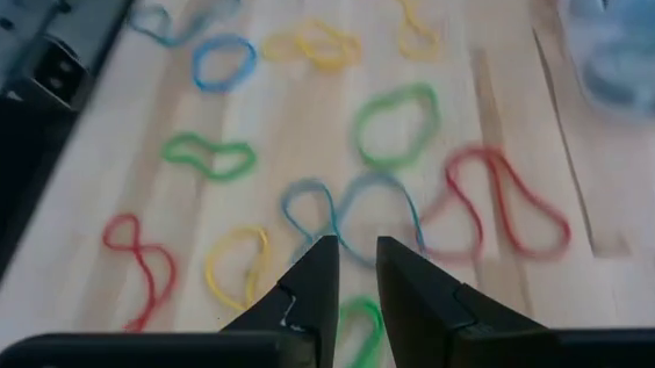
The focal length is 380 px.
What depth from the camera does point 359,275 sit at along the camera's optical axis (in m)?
0.20

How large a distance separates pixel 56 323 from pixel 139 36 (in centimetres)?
26.7

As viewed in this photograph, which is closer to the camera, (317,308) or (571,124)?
(317,308)

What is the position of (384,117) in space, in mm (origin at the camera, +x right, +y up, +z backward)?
(38, 44, -254)

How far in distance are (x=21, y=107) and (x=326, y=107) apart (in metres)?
0.28

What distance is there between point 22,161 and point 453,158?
13.11 inches

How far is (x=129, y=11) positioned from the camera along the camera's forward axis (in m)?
0.40

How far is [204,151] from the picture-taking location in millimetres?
275

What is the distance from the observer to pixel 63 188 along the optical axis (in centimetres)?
28.7

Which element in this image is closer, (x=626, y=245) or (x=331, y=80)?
(x=626, y=245)

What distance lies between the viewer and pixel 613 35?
199 millimetres

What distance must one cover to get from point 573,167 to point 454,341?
0.19 m

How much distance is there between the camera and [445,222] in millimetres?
209

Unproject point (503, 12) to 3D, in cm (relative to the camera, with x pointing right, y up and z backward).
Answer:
(13.0, 12.6, -27.9)

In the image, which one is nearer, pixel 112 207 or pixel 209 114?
pixel 112 207

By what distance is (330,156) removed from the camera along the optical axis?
24.8 cm

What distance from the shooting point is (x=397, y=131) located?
0.25m

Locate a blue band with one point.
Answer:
(348, 211)
